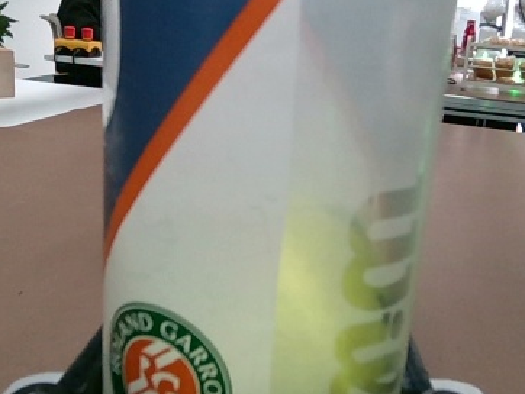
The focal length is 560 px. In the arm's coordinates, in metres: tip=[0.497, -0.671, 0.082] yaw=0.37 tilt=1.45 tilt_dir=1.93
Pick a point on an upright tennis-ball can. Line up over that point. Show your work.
Upright tennis-ball can: at (279, 174)
Going straight down, the gripper lands: below the picture
Offset right in the picture: about 0.003 m
Offset up in the picture: about -0.062 m (measured in the arm's xy plane; from this camera angle, the point appears above the landing spot)
Picture right, in the arm's axes = (cos(yaw), sin(yaw)) = (cos(0.37), sin(0.37)) = (0.932, 0.362)
Picture up, in the arm's axes = (-sin(yaw), cos(yaw)) = (-0.362, 0.932)
Move = offset right * picture right + offset up * picture up = 0.003 * (0.932, 0.362) + (-0.062) * (-0.362, 0.932) = (0.025, -0.057) m
New position = tip + move = (0.497, -0.671) + (0.025, -0.057) = (0.522, -0.728) m
Length of the move = sqrt(0.025^2 + (-0.057)^2) = 0.062 m
Lined up before moving (within 0.02 m)? 0.062 >= 0.02, so no
